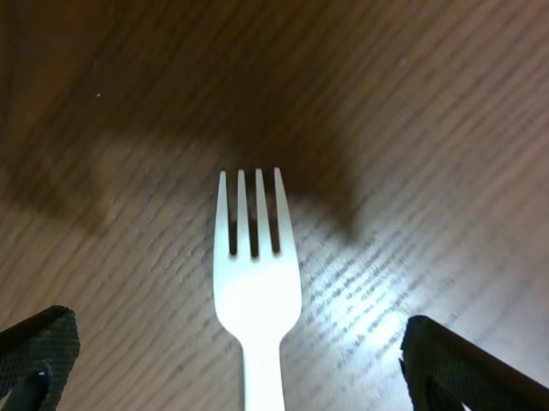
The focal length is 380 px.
> Give me the direct distance from the surface at (424, 114) to the surface at (476, 341). I need it in centimetres.
~7.9 centimetres
> In this picture, how far from the camera is the surface at (476, 341), in centimetres?
Maybe 13.2 centimetres.
> Please report the distance between the lens and the surface at (321, 285). I need it in centimetres.
It's about 12.2 centimetres away.
> At what distance from the camera does the surface at (385, 192) appear, in centimetres?
I'd estimate 11.2 centimetres.
> depth of the surface at (280, 130)
I need it in centimetres.
Looks like 10.5 centimetres.
